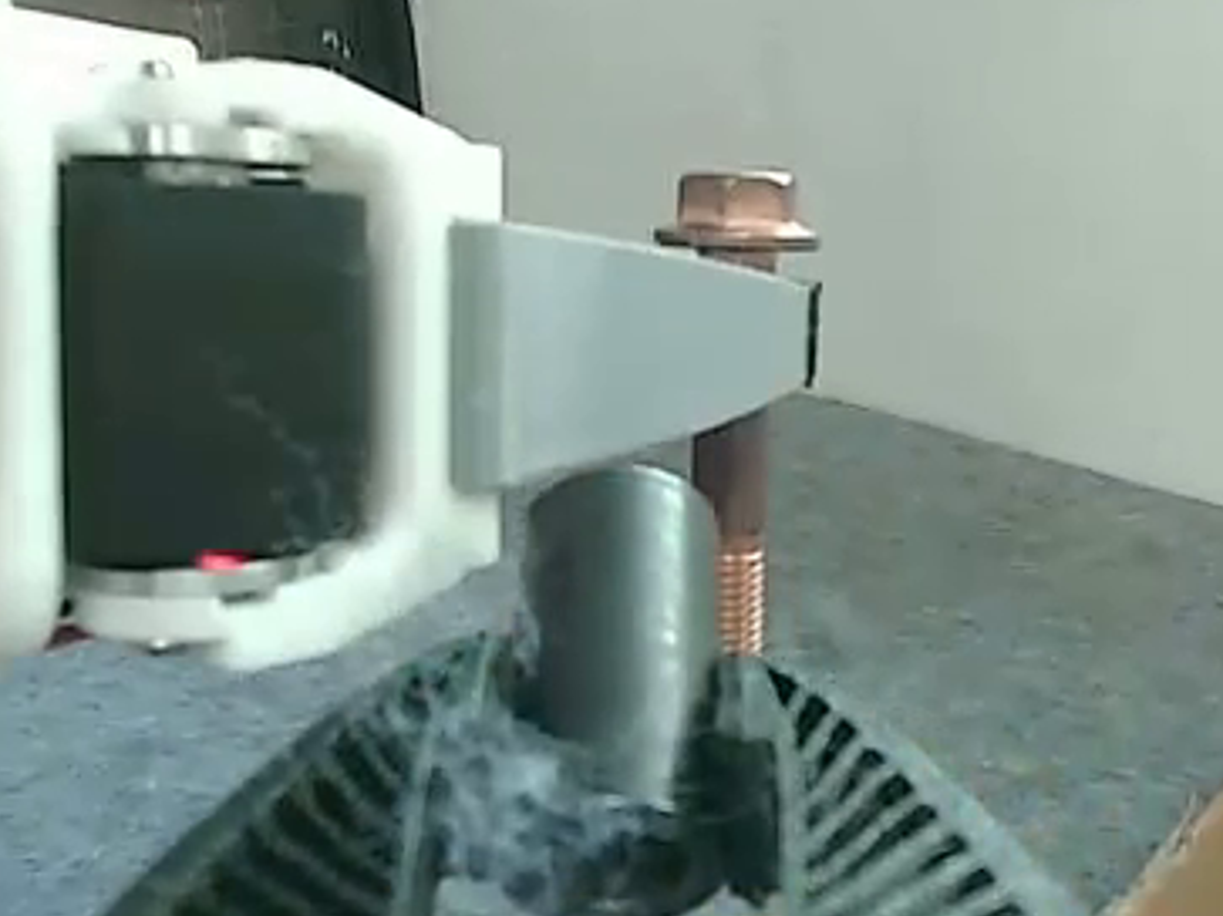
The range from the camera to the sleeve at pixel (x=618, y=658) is 11 centimetres.
